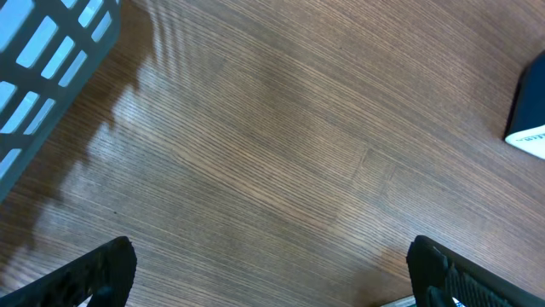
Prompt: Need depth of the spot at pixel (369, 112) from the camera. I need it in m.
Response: approximately 0.282 m

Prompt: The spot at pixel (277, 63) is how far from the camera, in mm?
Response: approximately 263 mm

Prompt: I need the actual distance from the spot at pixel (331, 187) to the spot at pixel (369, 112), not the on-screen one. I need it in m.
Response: approximately 0.086 m

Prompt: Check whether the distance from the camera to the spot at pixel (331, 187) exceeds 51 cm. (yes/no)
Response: no

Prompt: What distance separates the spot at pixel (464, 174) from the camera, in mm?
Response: approximately 304 mm

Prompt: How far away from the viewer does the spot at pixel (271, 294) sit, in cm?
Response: approximately 25.1 cm

